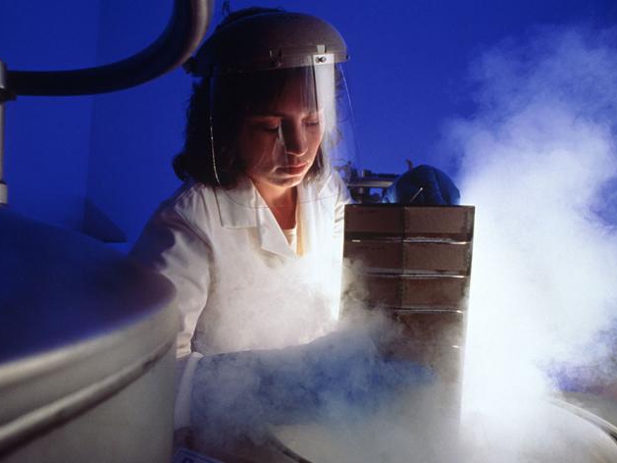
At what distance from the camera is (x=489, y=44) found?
7.23 ft

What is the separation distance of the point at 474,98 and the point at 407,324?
175 cm

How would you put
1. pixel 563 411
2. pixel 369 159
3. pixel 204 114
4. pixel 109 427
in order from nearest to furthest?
pixel 109 427 → pixel 563 411 → pixel 204 114 → pixel 369 159

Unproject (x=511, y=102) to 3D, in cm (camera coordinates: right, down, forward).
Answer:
(91, -58, 198)

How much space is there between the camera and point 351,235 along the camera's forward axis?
0.78 m

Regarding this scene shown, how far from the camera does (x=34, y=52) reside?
6.82ft

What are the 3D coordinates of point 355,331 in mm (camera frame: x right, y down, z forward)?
(87, 182, 823)

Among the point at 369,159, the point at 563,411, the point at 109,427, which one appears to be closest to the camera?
the point at 109,427

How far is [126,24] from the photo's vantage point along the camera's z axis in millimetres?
2521

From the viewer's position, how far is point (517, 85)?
2.02 meters

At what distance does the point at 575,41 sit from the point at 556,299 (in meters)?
1.54

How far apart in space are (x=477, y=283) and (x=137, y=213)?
7.19ft

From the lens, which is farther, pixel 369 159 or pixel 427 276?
pixel 369 159

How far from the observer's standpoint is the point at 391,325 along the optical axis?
0.79 metres

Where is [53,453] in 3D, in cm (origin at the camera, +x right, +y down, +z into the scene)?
(-13, 12, 24)

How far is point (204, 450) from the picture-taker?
69cm

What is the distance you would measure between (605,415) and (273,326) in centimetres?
83

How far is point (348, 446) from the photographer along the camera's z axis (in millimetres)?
734

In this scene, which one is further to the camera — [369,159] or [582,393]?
[369,159]

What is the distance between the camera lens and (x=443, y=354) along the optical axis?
784 mm

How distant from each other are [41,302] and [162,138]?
8.41ft

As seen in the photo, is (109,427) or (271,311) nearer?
(109,427)

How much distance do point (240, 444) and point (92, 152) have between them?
2.34 m
